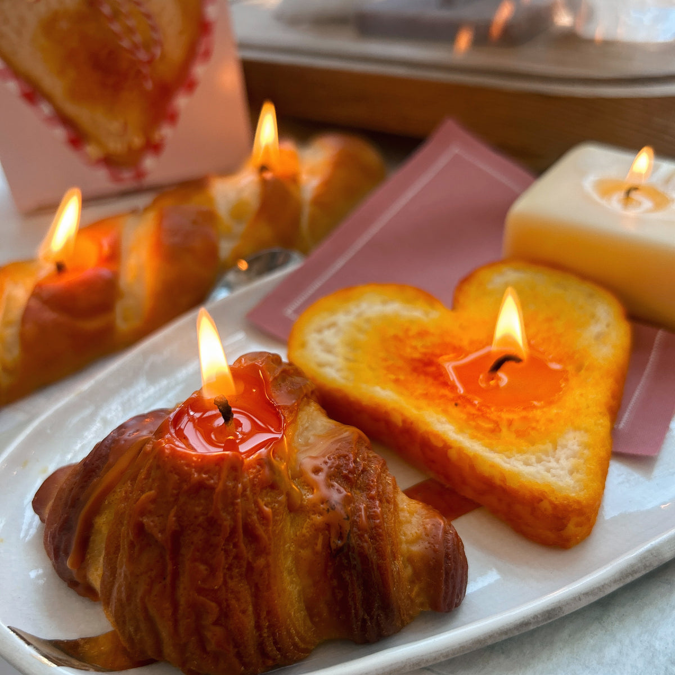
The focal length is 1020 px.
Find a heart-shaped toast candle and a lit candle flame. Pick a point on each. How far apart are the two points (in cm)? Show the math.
Heart-shaped toast candle: pixel (475, 408), depth ≈ 27.5 cm
Lit candle flame: pixel (212, 359), depth ≈ 24.5 cm
Offset across the image ≈ 6.9 cm
Depth offset = 27.5 - 24.5 = 3.0 cm
Straight-line distance = √(offset across the image² + depth offset²) = √(6.9² + 3.0²) = 7.5 cm
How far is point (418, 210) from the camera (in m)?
0.360
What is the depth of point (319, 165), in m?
0.384
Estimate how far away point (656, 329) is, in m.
0.304
